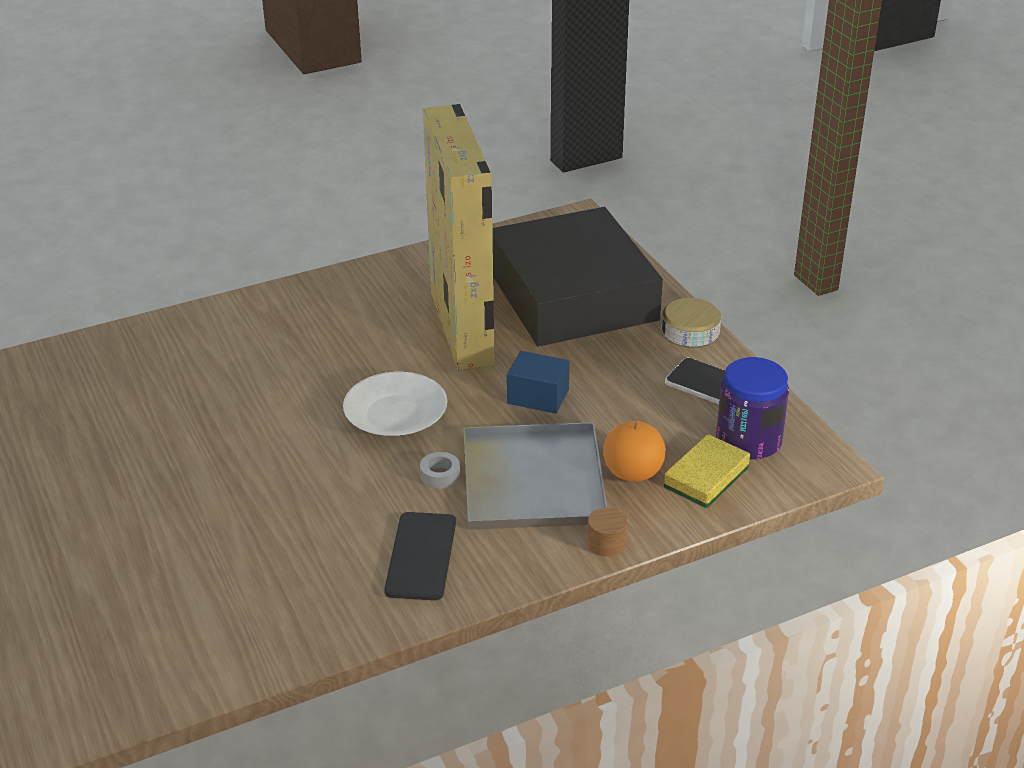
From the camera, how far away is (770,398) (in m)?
1.92

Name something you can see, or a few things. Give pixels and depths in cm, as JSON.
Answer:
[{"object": "box", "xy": [460, 235], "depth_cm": 200.9}, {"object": "phone", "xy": [420, 556], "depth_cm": 182.8}]

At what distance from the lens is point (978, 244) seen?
155.86 inches

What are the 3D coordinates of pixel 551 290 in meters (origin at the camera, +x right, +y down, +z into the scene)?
(0.057, -0.134, 2.168)

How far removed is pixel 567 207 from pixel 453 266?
51.1 cm

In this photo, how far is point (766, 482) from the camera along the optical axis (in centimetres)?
194.6

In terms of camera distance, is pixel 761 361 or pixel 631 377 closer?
pixel 761 361

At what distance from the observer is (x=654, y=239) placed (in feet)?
13.08

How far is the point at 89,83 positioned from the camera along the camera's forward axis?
4745 millimetres

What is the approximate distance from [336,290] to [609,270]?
1.388 ft

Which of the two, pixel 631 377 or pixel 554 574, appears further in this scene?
pixel 631 377

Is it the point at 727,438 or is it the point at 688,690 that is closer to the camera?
the point at 688,690

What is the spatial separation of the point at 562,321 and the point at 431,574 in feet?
1.70

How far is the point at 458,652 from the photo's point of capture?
9.273 feet

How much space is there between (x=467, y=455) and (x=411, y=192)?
230.1 centimetres

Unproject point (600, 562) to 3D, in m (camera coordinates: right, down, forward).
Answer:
(0.107, 0.216, 1.830)

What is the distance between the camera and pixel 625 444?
1.91 m

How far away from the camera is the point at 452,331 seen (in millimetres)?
2134
